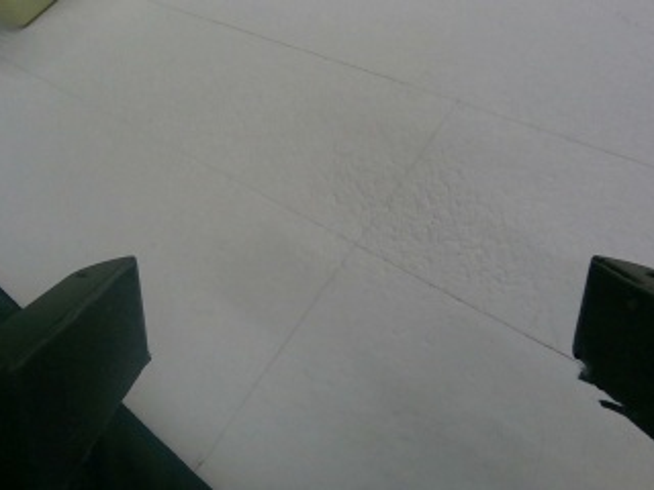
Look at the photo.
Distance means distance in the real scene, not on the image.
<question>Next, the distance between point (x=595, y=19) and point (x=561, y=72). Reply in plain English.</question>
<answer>approx 1.7 inches</answer>
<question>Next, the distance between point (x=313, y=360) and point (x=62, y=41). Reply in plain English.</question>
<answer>approx 11.5 inches</answer>
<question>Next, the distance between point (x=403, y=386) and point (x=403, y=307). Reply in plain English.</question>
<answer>approx 1.2 inches</answer>
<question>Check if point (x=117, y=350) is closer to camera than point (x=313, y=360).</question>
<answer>yep</answer>
